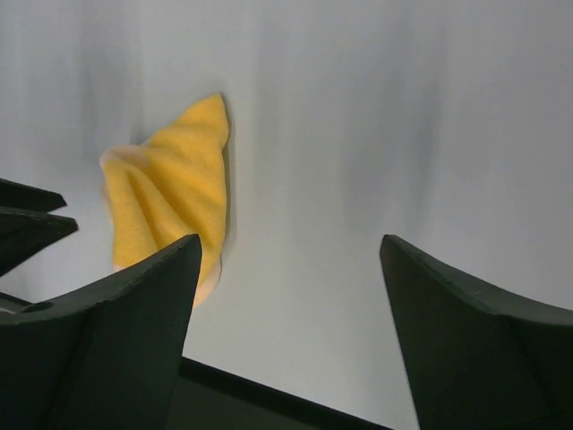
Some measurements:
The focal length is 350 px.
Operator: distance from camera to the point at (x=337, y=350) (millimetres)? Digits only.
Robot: 326
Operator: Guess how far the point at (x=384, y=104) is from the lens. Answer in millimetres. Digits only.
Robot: 280
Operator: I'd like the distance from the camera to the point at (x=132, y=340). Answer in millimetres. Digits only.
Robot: 93
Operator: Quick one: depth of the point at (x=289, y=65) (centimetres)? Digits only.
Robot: 30.5
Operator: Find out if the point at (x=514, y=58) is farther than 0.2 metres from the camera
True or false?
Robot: True
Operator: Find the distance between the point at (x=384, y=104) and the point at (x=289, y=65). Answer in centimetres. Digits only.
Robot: 9.1
